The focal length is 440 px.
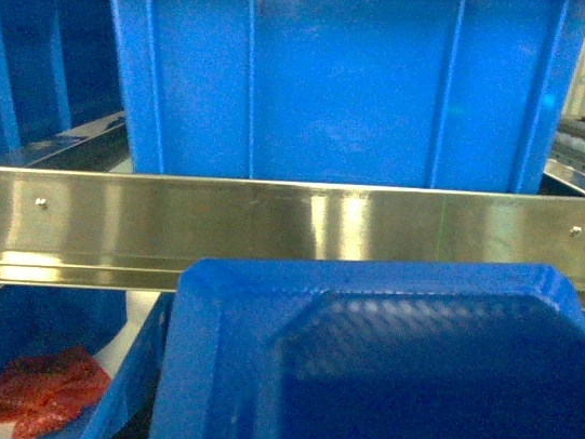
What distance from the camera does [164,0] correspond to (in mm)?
281

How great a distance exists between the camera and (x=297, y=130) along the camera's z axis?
0.313 meters

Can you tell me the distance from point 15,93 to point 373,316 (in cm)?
41.5

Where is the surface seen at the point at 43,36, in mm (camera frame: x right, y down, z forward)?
(-235, -174, 419)

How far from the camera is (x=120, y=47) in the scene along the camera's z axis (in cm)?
29.8

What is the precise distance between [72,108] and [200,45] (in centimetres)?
26.4

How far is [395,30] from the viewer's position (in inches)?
11.25

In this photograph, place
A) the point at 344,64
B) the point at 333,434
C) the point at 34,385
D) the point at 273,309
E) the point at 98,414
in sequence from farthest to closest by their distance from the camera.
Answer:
the point at 34,385 > the point at 98,414 > the point at 344,64 > the point at 273,309 > the point at 333,434

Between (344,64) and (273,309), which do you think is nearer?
(273,309)

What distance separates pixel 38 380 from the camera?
84.8 cm

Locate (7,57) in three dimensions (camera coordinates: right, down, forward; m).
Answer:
(-0.235, -0.133, 0.364)

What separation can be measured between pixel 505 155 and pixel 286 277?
28.5 centimetres

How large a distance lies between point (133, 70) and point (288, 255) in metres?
0.167

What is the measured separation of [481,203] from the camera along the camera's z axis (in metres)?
0.293

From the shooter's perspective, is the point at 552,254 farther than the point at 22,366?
No

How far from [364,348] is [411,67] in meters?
0.264

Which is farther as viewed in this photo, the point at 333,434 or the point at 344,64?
the point at 344,64

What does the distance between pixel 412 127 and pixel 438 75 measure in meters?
0.038

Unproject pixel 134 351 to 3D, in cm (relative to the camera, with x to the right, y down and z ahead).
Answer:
(-25.6, 21.6, 71.0)

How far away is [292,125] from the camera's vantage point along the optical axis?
1.023ft

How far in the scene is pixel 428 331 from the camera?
78mm

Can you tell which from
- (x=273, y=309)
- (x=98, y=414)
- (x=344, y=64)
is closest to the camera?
(x=273, y=309)

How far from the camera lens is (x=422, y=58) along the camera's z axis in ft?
0.960
